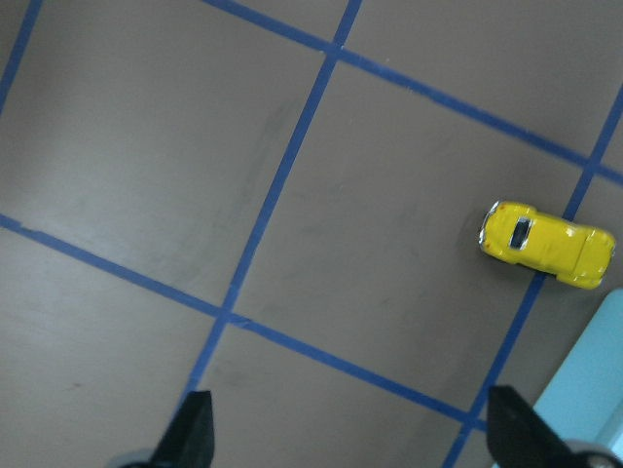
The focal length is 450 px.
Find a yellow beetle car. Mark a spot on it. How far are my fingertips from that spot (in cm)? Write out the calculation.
Where the fingertips would meet: pixel (347, 400), depth ≈ 16.0 cm
Yellow beetle car: pixel (518, 234), depth ≈ 35.4 cm
Ahead = object depth − fingertip depth = 35.4 − 16.0 = 19.4 cm
Right of the fingertips ≈ 14.7 cm
Down from the fingertips ≈ -5.7 cm
Straight-line distance = √(ahead² + right² + down²) = √(19.4² + 14.7² + (-5.7)²) = 25.0 cm
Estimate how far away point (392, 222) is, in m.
0.382
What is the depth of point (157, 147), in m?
0.379
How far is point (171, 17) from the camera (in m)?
0.369
